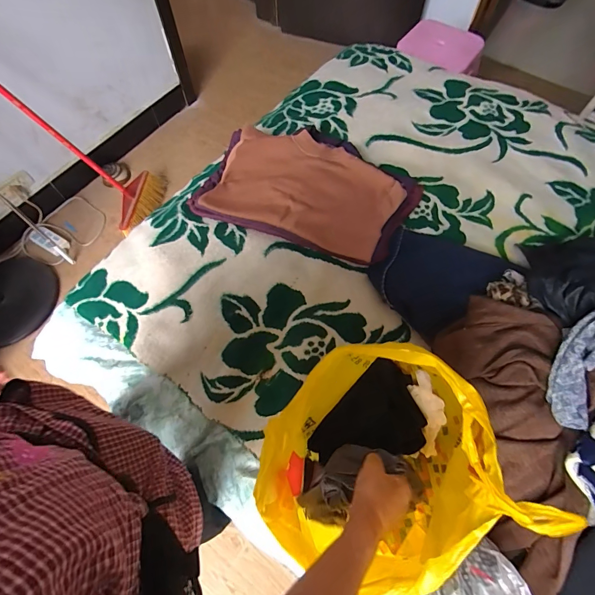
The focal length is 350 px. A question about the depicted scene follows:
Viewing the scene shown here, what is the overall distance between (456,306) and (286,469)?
459mm

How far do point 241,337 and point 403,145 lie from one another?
74.3 cm

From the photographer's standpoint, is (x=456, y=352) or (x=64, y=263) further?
(x=64, y=263)

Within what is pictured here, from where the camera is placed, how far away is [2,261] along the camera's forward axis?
1.468m

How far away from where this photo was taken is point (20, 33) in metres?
1.228

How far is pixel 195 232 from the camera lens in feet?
2.986

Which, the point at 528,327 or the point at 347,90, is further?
the point at 347,90

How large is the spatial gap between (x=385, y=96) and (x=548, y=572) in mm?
1242

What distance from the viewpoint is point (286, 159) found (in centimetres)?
94.3

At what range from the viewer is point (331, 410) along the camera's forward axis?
68.3 centimetres

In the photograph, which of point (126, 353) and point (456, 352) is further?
point (126, 353)

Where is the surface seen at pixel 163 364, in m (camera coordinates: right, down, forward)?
(-0.291, 0.145, 0.776)

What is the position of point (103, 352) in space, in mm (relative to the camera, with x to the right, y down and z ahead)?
(-442, 123, 813)

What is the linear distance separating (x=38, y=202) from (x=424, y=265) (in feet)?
5.466

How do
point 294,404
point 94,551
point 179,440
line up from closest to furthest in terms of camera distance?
point 94,551 < point 294,404 < point 179,440

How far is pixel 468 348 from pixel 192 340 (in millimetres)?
561

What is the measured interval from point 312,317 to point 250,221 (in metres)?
0.292

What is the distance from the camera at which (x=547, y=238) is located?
896 millimetres

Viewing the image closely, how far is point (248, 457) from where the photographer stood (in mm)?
704

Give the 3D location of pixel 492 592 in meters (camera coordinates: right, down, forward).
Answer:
(0.283, 0.429, 0.527)

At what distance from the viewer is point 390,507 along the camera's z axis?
1.417ft

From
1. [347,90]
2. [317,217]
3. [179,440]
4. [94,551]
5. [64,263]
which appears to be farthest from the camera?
[64,263]

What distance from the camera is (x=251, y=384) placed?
74.7cm
